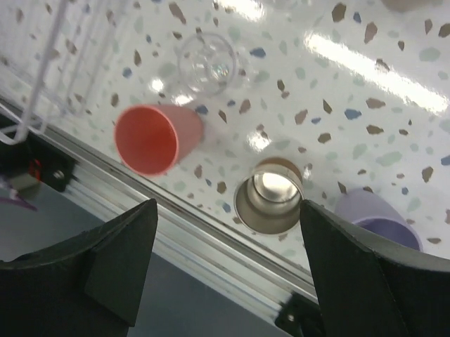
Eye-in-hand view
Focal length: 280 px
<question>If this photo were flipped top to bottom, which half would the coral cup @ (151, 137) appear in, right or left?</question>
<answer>left</answer>
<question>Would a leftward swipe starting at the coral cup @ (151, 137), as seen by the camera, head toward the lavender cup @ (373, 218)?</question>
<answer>no</answer>
